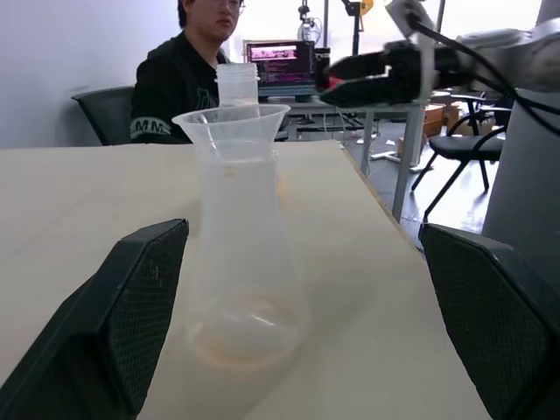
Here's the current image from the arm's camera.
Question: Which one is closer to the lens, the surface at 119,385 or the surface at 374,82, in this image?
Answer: The surface at 119,385.

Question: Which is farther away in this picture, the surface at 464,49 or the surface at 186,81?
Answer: The surface at 186,81.

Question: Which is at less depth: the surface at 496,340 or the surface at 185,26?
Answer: The surface at 496,340.

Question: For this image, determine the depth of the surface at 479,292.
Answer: 3in.

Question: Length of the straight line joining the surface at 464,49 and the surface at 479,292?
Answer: 13in.

